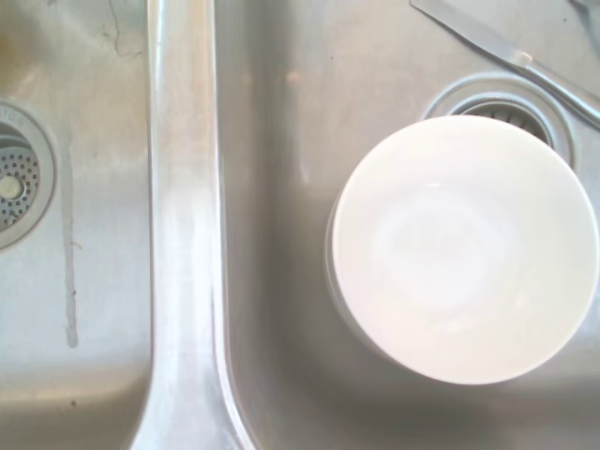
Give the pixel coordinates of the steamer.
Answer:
I can't see the steamer here.
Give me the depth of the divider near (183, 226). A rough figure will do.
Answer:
The depth is 23cm.
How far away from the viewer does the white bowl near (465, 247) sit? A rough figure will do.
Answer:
The white bowl near (465, 247) sits about 35cm away.
